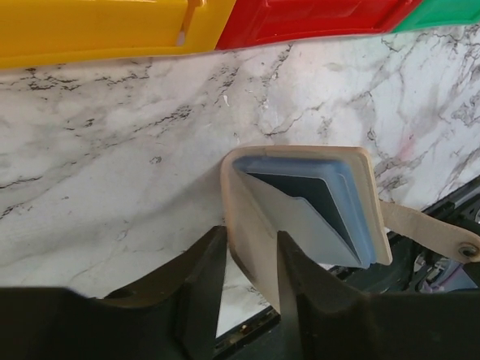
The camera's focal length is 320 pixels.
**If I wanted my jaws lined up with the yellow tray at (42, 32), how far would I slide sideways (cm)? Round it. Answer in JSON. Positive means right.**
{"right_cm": -6}

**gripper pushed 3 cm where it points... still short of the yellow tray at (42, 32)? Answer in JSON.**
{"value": false}

